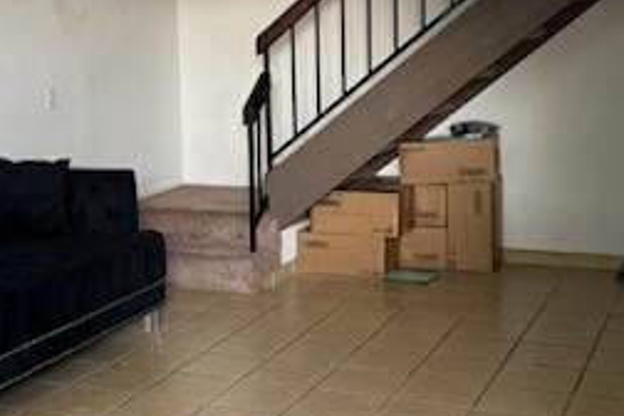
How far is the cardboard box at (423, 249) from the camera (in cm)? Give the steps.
Endpoints: (399, 248), (447, 248)
Real size ≈ 28.5 cm
Apparent size = 447 − 399 = 48 px
Focal length ≈ 1100 px
Distance from the camera = focal length × real size ÷ apparent size = 1100 × 28.5 ÷ 48 = 653.1 cm
